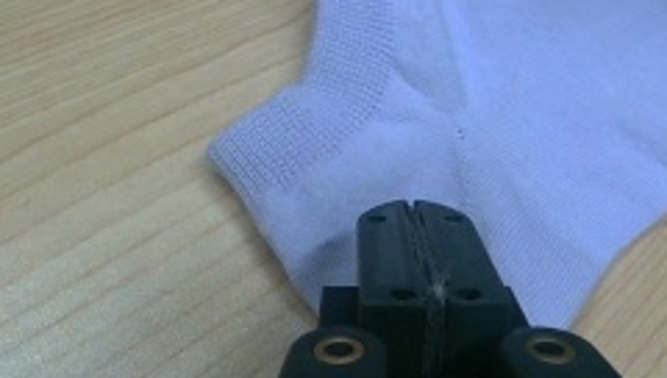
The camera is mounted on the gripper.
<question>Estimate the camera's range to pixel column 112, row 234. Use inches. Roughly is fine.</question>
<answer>About 4 inches from the camera.</answer>
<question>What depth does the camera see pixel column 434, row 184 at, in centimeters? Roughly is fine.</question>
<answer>Estimated at 11 centimeters.</answer>
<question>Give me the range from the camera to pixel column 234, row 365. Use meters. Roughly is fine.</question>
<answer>Maybe 0.10 meters.</answer>
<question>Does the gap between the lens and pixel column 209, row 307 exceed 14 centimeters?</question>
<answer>no</answer>
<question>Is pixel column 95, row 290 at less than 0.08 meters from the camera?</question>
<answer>no</answer>
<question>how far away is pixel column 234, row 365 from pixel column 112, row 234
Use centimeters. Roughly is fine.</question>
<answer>approx 3 centimeters</answer>
